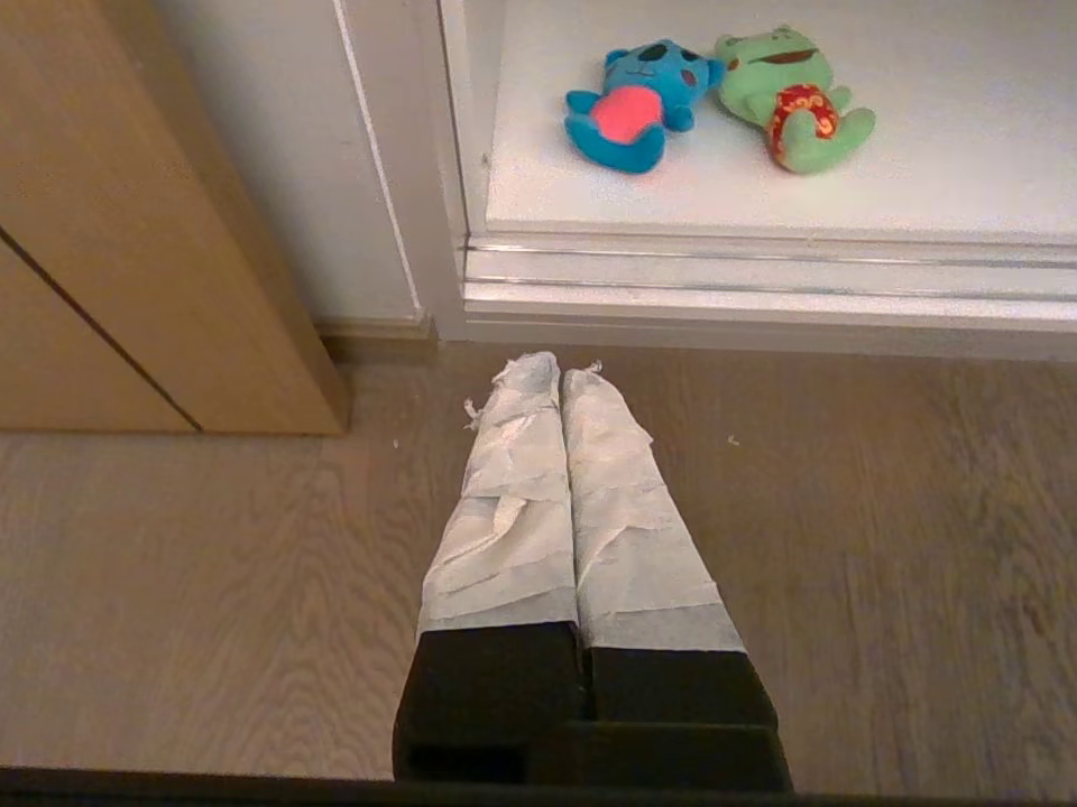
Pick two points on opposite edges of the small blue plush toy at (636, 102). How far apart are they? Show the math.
Actual size ≈ 16.0 cm
Edges: (586, 155), (688, 50)
Size in the image = √((688 - 586)² + (155 - 50)²) = 146 px
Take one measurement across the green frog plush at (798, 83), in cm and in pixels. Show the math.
Actual size ≈ 10.6 cm
Edges: (755, 124), (825, 58)
Size in the image = √((825 - 755)² + (124 - 58)²) = 96 px
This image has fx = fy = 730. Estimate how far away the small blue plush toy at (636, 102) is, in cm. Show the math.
Depth = focal length × actual size / size in the image = 730 × 16.0 / 146 = 80.0 cm
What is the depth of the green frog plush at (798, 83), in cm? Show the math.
Depth = focal length × actual size / size in the image = 730 × 10.6 / 96 = 80.6 cm
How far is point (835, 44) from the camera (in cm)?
91.3
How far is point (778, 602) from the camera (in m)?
0.714
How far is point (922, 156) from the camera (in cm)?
83.2
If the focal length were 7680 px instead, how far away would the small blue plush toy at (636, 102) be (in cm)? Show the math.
Depth = focal length × actual size / size in the image = 7680 × 16.0 / 146 = 841.6 cm
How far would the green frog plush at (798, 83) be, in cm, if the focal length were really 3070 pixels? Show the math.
Depth = focal length × actual size / size in the image = 3070 × 10.6 / 96 = 339.0 cm
